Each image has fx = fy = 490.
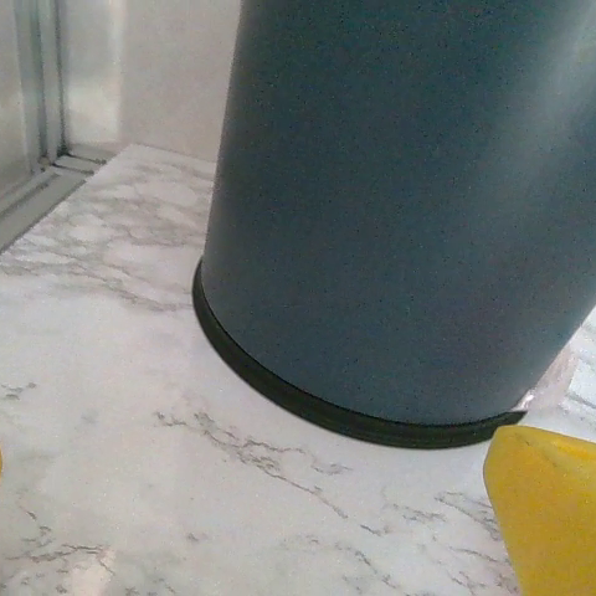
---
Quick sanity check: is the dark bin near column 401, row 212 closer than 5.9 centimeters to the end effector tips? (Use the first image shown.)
no
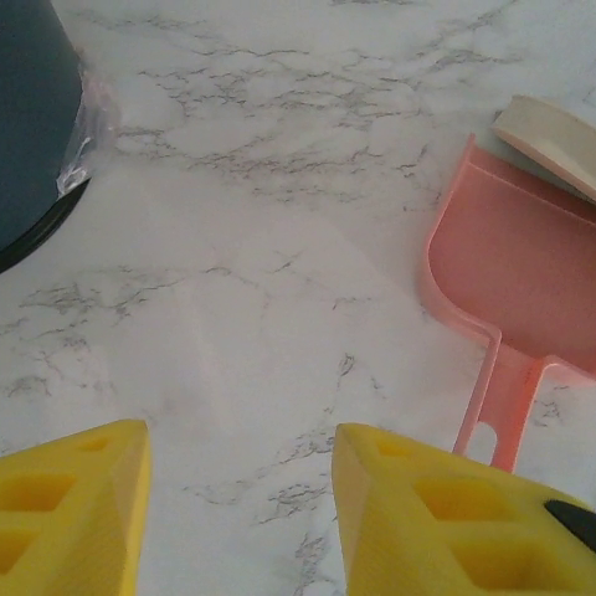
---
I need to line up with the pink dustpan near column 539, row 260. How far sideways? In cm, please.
18.2 centimeters to the right
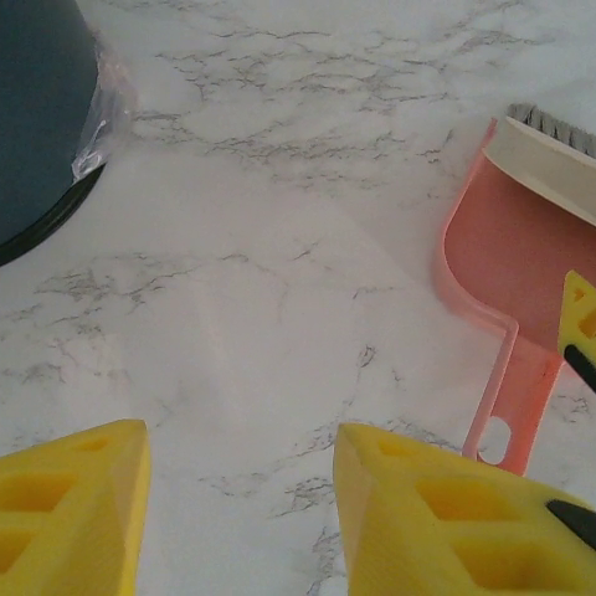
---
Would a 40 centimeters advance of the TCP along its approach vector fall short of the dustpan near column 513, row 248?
no
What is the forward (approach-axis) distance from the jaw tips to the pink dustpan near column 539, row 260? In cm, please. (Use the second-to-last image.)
20.6 centimeters
